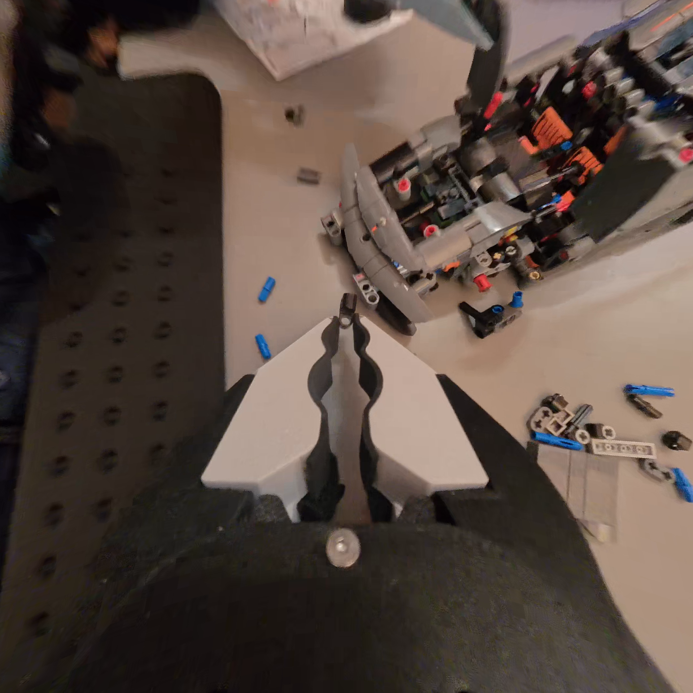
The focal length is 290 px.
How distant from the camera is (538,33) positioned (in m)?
0.240

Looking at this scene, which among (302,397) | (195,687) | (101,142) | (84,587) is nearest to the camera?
(195,687)

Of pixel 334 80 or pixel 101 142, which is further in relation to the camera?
pixel 334 80

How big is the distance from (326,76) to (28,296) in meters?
0.258

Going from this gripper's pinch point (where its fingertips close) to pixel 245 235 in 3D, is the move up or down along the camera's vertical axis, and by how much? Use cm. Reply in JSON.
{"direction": "up", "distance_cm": 6.0}

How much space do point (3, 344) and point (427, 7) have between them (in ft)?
0.874

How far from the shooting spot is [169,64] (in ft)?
0.771

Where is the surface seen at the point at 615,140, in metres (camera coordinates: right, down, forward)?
(0.142, -0.108, 0.153)

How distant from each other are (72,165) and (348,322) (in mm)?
207

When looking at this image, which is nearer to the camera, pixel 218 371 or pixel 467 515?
pixel 467 515

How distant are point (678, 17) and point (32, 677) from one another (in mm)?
409

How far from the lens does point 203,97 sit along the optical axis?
205mm

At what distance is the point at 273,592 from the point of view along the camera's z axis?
0.145 feet

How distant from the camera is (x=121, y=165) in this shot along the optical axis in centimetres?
18.5

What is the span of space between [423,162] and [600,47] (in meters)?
0.119

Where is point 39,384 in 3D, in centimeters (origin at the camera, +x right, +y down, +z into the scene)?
(-16.0, 2.0, 15.2)

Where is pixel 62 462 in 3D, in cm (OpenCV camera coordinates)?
(-13.9, 5.7, 14.2)

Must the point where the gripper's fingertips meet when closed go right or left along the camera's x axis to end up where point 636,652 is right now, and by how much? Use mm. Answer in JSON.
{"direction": "right", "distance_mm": 41}

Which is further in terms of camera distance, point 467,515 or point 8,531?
point 8,531

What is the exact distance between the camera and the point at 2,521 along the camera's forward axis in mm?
147

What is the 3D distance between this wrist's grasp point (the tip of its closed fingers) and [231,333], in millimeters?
77

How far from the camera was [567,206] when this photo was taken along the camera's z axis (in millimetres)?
158

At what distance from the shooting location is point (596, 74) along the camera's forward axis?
158 mm

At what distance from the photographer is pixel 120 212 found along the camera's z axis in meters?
0.177

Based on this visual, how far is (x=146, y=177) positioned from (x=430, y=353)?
0.209 meters

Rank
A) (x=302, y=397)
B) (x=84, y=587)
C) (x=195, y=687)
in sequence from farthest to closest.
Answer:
(x=84, y=587), (x=302, y=397), (x=195, y=687)

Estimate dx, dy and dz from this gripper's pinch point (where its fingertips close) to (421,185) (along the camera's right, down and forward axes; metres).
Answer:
(0.045, -0.081, 0.022)
